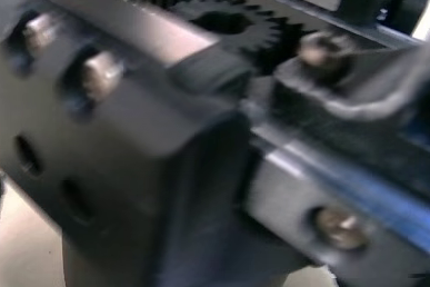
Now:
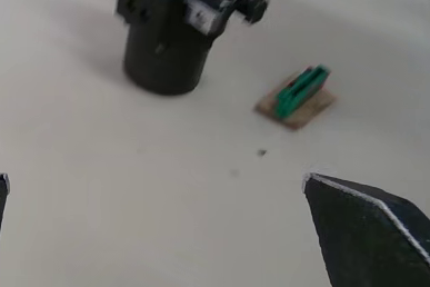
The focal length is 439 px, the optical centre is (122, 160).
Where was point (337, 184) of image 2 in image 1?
on the gripper
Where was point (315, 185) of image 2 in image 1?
on the gripper
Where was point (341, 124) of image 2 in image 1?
out of view
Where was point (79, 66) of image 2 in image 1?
out of view
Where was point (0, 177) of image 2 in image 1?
on the gripper
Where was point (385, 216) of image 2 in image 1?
on the gripper
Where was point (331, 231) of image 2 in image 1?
on the gripper
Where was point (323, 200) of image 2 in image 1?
on the gripper
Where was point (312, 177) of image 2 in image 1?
on the gripper
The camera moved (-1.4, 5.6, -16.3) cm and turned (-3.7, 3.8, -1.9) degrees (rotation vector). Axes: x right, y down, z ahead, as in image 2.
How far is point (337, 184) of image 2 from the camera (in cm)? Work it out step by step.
Match in image 1: it moves with the camera, so can't triangulate
Depth by eye ≈ 9.1 cm
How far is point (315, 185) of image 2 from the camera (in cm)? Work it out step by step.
Match in image 1: it moves with the camera, so can't triangulate
Depth by eye ≈ 9.9 cm
